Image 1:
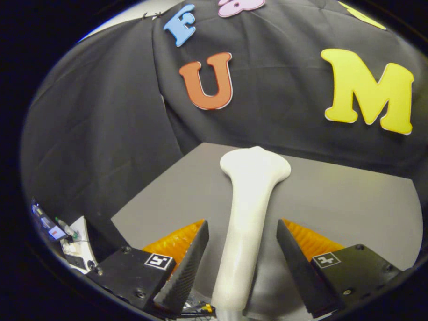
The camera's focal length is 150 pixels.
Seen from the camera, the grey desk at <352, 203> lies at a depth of 14.0 centimeters.
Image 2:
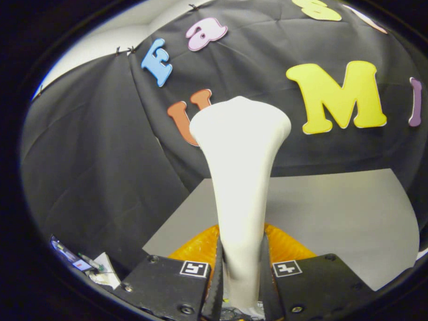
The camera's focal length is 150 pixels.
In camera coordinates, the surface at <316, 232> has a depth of 16.7 centimeters.
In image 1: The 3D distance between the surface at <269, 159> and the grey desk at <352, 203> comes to 16.3 centimeters.
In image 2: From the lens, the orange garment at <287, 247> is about 7.9 centimeters away.
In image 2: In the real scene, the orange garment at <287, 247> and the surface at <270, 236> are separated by 2.2 centimeters, point to point.
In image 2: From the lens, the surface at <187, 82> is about 57.7 centimeters away.
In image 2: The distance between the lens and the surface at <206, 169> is 79.1 centimeters.
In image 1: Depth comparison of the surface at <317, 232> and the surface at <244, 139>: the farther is the surface at <244, 139>.
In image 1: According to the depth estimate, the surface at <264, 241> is 14.7 centimeters from the camera.
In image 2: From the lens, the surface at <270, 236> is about 10.0 centimeters away.
